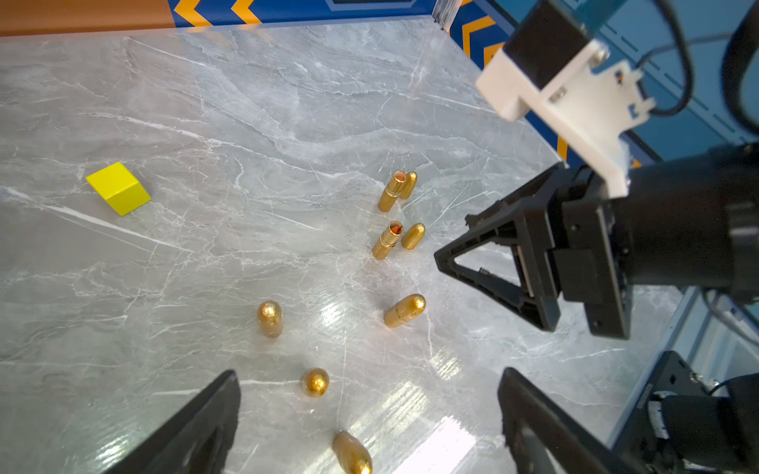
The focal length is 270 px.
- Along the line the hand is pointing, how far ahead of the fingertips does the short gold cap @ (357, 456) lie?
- 0.031 m
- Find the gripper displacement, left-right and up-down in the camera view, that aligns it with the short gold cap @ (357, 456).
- left by 0.009 m; down by 0.114 m
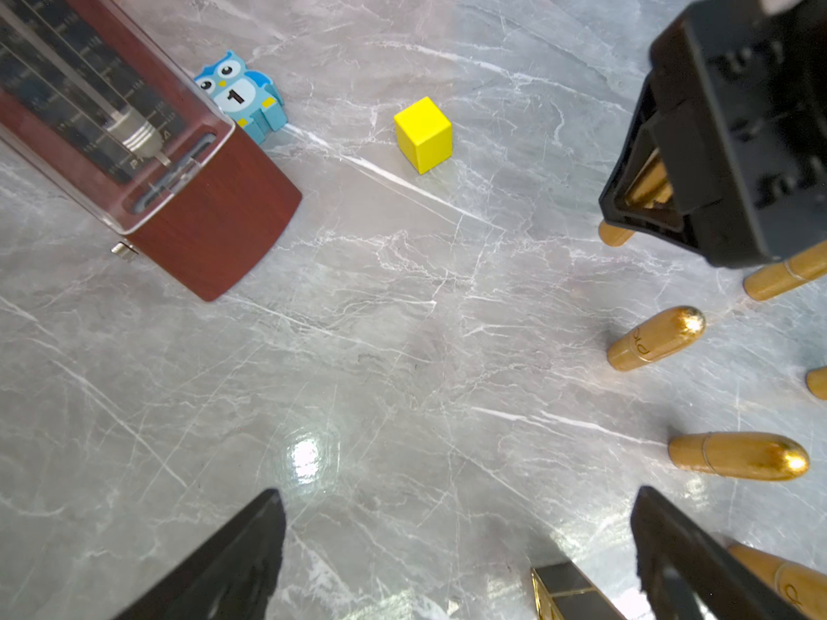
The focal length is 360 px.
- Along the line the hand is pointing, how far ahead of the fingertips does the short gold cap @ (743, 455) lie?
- 0.047 m
